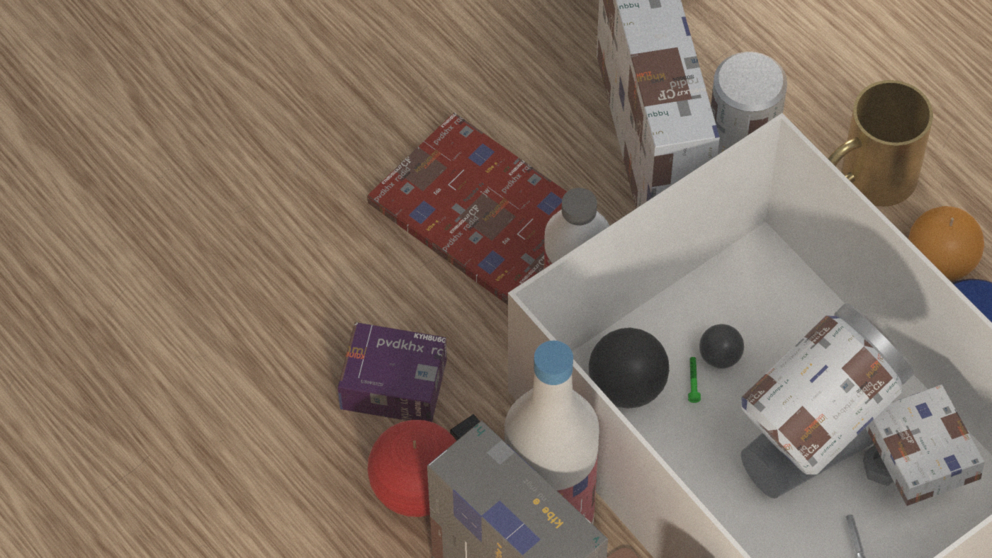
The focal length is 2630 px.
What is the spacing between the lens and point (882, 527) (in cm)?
226.6

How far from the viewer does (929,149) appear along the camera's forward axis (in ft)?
8.11

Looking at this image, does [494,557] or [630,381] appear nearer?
[494,557]

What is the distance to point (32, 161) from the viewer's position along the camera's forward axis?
8.107 feet

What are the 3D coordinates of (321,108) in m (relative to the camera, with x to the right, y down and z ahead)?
(-0.166, -0.162, 2.501)

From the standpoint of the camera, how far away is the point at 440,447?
2.23 m

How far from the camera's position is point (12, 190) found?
96.63 inches

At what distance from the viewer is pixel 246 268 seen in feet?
7.90

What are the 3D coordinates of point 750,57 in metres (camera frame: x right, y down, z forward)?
(0.229, -0.200, 2.379)

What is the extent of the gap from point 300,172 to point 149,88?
17.6cm

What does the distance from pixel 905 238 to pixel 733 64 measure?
258 mm

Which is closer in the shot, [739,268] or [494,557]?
[494,557]

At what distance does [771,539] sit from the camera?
2.26 metres

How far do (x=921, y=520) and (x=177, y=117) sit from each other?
79.3cm

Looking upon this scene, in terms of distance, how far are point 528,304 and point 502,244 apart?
0.19m

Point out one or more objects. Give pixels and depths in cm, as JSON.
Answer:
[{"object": "ball", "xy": [721, 346], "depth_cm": 231.7}]

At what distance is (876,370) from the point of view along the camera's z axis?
2.15m

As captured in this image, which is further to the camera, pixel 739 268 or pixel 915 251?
pixel 739 268
